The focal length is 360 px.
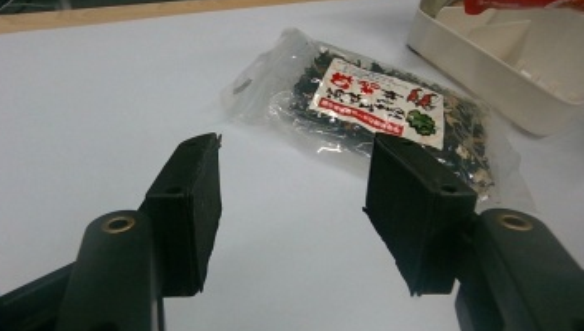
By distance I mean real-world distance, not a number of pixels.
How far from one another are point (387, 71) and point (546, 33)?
0.247 meters

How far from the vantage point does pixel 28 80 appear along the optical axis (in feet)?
0.968

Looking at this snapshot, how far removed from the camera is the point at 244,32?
1.423 ft

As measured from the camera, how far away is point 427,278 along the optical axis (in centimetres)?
8.5

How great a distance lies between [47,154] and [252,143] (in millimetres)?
153

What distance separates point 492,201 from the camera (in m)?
0.303

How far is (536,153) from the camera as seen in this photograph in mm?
395

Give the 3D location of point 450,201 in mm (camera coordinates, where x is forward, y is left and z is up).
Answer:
(77, -33, -8)

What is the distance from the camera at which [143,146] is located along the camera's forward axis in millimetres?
273

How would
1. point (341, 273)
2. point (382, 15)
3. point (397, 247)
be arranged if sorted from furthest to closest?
point (382, 15) → point (341, 273) → point (397, 247)

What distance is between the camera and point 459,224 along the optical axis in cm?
7.9

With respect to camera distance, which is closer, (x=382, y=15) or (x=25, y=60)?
(x=25, y=60)

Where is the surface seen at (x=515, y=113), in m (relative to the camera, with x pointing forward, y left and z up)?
(0.410, -0.246, 0.057)

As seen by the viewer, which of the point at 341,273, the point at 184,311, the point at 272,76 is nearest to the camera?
the point at 184,311

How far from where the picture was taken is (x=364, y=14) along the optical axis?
56.1cm

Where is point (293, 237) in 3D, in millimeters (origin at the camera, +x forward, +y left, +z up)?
(248, -1, -50)

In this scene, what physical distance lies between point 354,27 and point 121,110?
354 millimetres

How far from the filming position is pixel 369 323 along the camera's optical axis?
218mm

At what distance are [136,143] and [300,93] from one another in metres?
0.152

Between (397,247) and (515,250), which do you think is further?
(397,247)

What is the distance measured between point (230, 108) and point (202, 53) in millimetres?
100

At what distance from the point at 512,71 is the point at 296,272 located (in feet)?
1.086

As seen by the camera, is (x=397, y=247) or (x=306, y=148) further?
(x=306, y=148)
